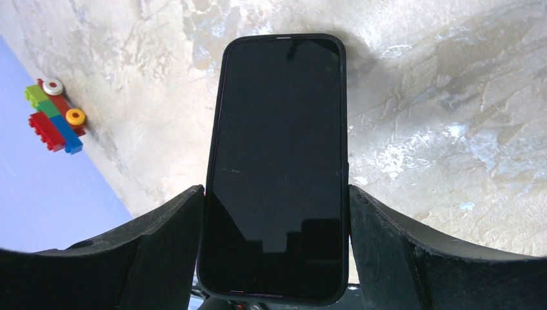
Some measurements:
[request] How far away does pixel column 49, row 242 sit from the point where this was shot?
[reply] ~576 millimeters
[request] How far does the camera sit from pixel column 182, row 74?
[reply] ~285 millimeters
[request] Checking: how far is pixel column 88, row 120 from my camera right now?
[reply] ~502 millimeters
[request] How much distance separates the camera from pixel column 393, row 66?
[reply] ~165 millimeters
